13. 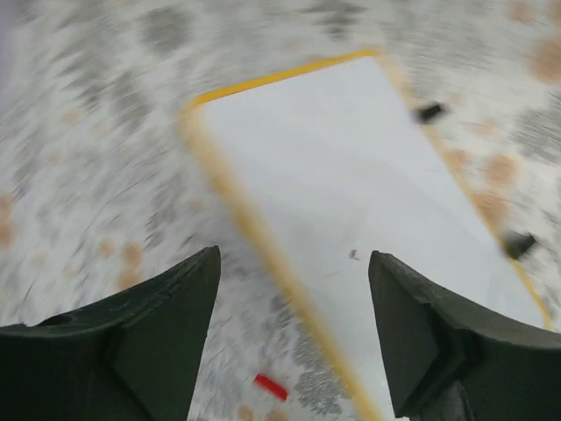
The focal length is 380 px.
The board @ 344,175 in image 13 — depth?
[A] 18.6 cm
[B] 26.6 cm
B
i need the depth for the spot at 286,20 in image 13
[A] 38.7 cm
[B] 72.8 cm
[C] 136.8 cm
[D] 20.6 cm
A
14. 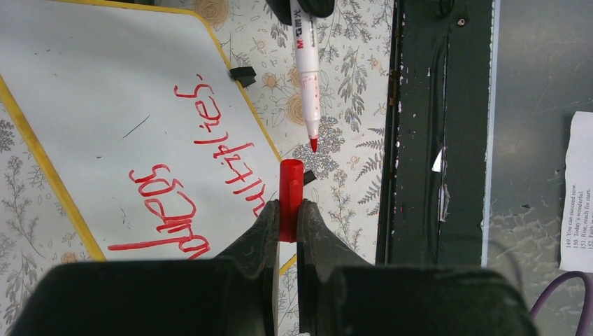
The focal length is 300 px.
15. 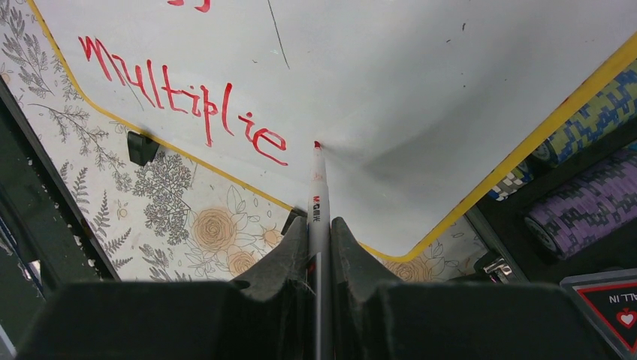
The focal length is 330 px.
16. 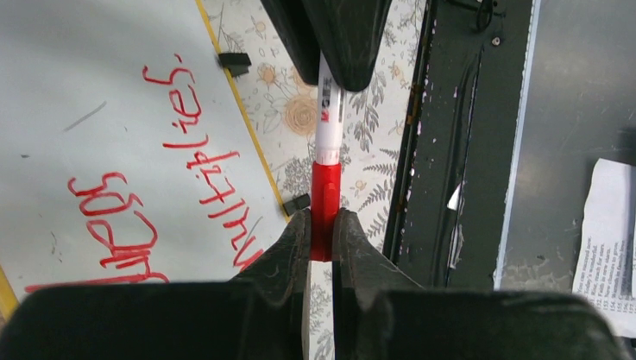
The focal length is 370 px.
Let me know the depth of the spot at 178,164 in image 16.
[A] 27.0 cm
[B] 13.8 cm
A
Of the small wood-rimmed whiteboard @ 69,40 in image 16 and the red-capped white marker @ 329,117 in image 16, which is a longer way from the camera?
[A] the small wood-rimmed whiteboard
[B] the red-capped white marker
A
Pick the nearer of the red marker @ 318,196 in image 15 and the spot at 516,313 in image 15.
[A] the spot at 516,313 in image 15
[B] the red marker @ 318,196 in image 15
A
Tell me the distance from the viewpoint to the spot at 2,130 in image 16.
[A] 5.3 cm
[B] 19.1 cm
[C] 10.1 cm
B
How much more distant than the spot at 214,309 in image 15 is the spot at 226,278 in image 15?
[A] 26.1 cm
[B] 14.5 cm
A
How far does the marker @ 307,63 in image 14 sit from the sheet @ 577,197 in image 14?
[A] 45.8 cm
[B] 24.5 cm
A
